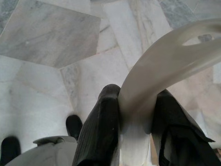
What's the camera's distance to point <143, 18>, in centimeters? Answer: Somewhere near 77.6 cm.
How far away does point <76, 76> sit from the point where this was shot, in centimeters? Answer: It's 66.3 cm away.
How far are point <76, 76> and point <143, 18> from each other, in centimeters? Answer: Estimated: 49.2 cm.
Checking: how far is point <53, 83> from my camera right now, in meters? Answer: That's 0.644 m.
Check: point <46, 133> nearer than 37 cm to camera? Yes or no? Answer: No.
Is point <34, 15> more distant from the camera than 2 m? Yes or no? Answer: No.
